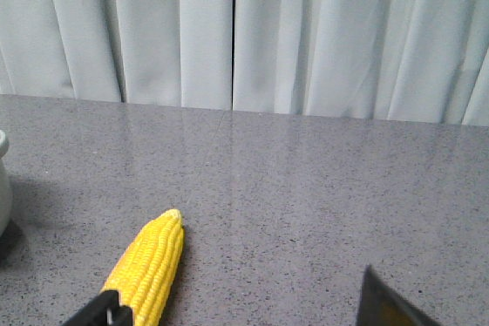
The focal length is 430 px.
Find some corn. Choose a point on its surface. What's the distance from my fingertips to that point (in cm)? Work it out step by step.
Where the fingertips would meet: at (245, 316), depth ≈ 11.7 cm
Corn: at (143, 275), depth ≈ 33.0 cm
Forward = object depth − fingertip depth = 33.0 − 11.7 = 21.3 cm
Right of the fingertips ≈ -7.3 cm
Down from the fingertips ≈ 2.6 cm
Distance = √(forward² + right² + down²) = √(21.3² + (-7.3)² + 2.6²) = 22.7 cm
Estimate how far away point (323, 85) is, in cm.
71.9
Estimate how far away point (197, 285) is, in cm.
38.7
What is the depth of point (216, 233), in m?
0.454
